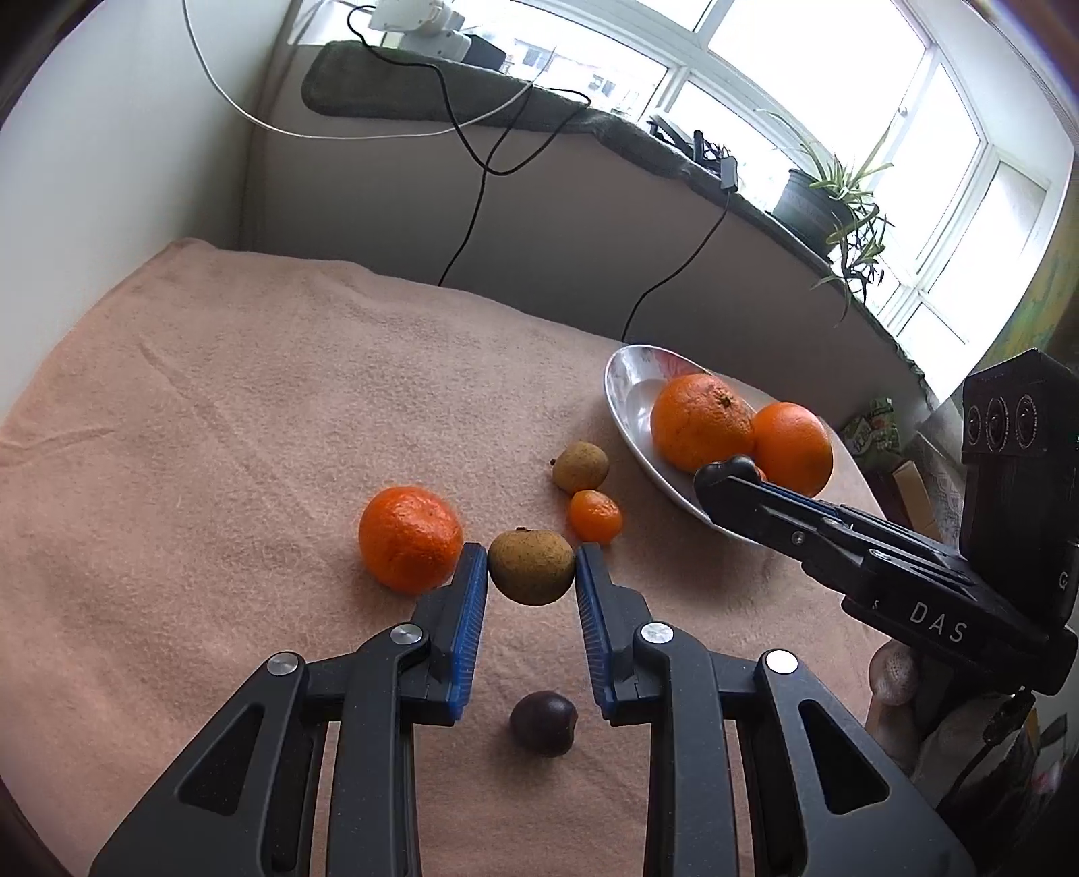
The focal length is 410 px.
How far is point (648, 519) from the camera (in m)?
0.230
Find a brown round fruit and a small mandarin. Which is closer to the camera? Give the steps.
Brown round fruit: pixel (531, 567), depth ≈ 11.5 cm
Small mandarin: pixel (594, 517), depth ≈ 19.3 cm
Comparison: 11.5 < 19.3
Closer: brown round fruit
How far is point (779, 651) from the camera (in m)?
0.066
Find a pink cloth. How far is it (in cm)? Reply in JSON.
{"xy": [237, 405], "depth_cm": 17.0}
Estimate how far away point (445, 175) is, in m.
0.353
